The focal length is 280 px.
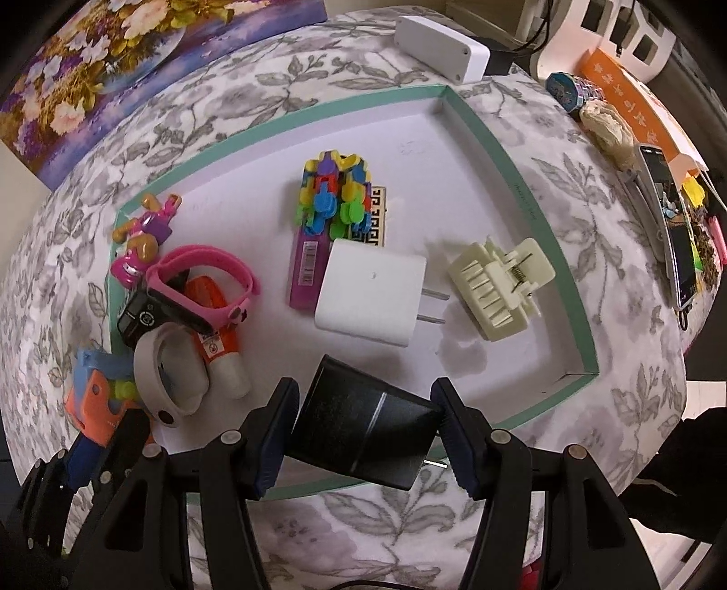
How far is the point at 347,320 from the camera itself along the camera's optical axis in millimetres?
115

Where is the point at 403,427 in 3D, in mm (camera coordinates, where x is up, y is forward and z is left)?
(-40, 91, -14)

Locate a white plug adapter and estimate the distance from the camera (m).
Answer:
(373,293), 0.116 m

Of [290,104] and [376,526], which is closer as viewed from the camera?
[376,526]

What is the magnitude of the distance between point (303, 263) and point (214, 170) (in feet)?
0.398

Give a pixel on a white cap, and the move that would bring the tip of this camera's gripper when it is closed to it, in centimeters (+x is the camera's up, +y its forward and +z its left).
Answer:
[229, 376], offset (0.0, 1.1, 7.5)

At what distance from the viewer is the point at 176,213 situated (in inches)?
7.12

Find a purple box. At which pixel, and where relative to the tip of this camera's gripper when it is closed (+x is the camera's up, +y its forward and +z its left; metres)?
[306, 268], offset (0.061, 0.023, 0.032)

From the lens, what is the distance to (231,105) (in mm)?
205

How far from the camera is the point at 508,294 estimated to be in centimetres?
11.1

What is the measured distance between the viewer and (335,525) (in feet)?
0.449

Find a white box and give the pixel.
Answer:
(443, 48)

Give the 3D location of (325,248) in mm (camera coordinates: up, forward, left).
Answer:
(37, 157, 21)

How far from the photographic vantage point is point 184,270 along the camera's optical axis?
0.144 m

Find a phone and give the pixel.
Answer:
(668, 218)

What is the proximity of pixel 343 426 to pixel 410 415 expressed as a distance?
2.3cm

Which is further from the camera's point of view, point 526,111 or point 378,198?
point 526,111

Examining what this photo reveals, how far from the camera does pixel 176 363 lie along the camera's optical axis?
14.6 centimetres

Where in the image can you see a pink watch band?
(205, 282)

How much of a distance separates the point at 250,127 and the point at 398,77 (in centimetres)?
14.9

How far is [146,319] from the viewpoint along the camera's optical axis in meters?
0.139

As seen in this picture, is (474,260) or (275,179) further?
(275,179)

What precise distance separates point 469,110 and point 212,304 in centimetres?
21.8
